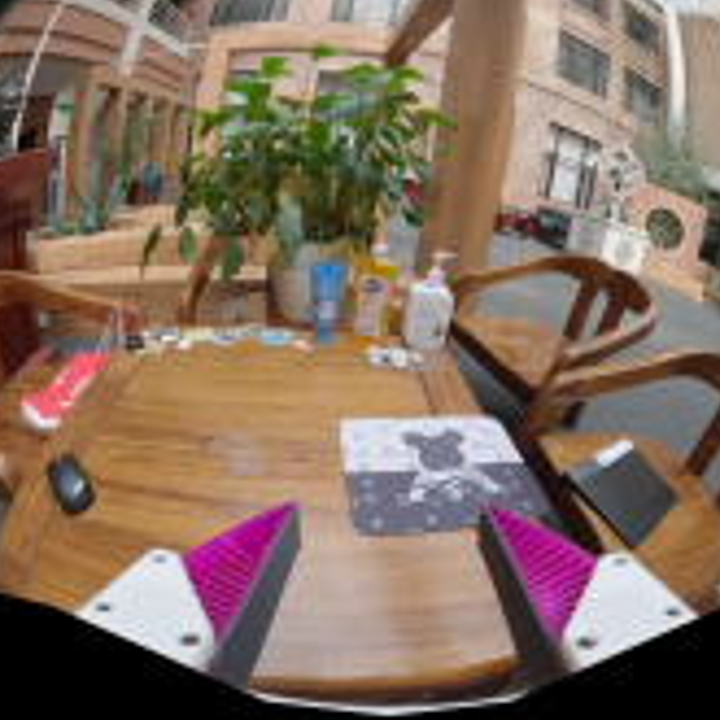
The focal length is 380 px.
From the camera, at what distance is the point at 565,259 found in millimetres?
1411

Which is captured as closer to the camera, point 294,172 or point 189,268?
point 294,172

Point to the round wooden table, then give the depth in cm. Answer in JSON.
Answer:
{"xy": [207, 442], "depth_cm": 47.3}

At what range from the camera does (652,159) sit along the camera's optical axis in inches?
200.45

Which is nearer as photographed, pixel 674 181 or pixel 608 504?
pixel 608 504

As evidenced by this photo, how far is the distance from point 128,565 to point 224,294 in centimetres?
156.4

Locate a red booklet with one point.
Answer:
(63, 390)

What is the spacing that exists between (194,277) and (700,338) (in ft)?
15.667

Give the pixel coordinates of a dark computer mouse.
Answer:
(72, 482)

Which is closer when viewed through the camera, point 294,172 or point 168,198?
point 294,172

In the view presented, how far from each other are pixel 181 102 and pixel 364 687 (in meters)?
8.797

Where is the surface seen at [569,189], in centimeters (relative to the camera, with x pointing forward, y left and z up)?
(605.6, -398.4, 335.7)

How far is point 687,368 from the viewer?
2.449 feet

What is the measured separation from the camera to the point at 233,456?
18.08 inches

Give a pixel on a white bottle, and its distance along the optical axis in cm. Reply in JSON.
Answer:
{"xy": [429, 307], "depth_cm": 73.0}

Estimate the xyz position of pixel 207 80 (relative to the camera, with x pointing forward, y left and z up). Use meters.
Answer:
(3.446, 1.973, 3.452)

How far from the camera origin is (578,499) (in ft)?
2.073

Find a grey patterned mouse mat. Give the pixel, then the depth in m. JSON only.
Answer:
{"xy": [434, 469], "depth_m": 0.473}

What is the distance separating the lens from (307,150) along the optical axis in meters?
1.020

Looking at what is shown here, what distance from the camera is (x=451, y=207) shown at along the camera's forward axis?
168.0 centimetres

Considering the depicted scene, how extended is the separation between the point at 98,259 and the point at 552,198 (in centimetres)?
714.6

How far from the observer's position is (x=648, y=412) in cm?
172.2
